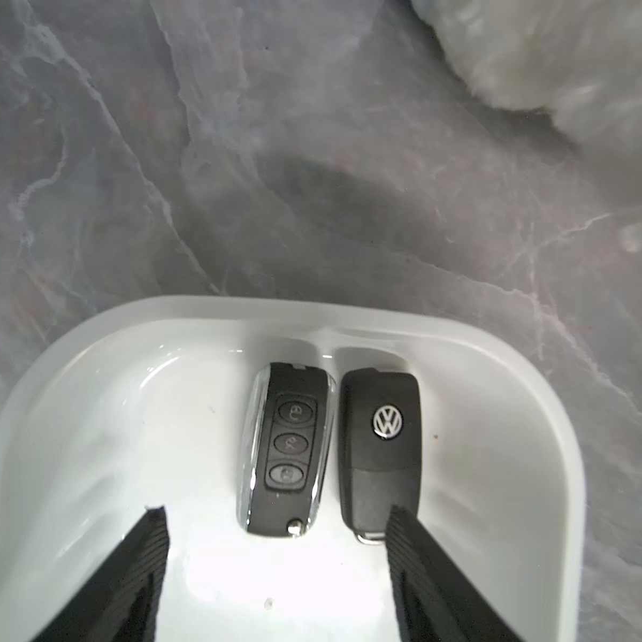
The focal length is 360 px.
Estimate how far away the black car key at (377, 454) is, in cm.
14.5
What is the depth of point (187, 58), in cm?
15.5
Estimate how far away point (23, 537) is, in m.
0.10
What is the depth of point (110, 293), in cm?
15.4
